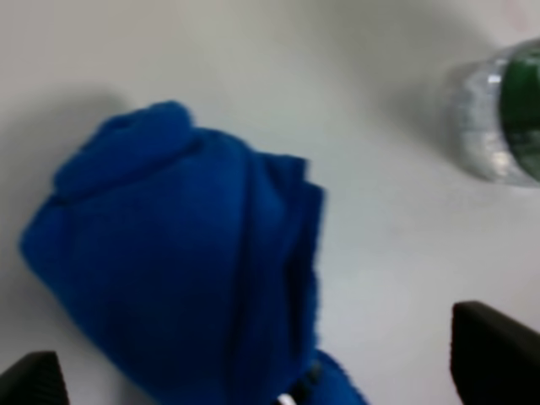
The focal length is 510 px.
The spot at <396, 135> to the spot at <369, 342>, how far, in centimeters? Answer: 8.3cm.
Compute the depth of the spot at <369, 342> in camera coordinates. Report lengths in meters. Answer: 0.204m.
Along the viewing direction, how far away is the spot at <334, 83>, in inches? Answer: 7.6in.
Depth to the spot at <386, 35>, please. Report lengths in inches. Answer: 7.9in.
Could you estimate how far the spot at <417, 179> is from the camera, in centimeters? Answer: 20.9cm.
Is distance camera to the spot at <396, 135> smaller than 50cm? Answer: Yes.
